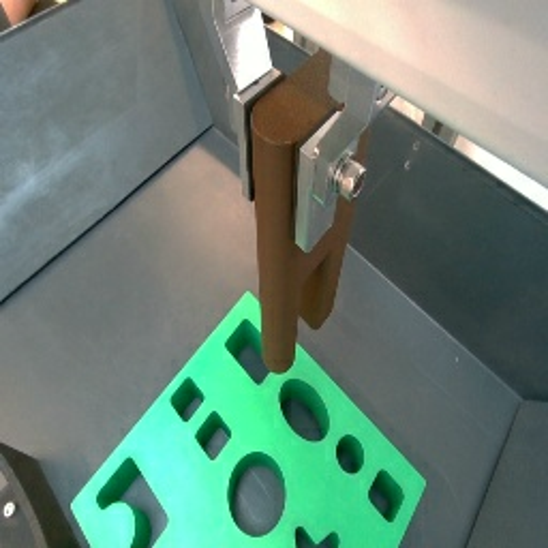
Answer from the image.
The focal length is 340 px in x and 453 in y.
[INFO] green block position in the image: 215,439
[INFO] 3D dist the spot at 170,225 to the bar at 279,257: 37.7 centimetres
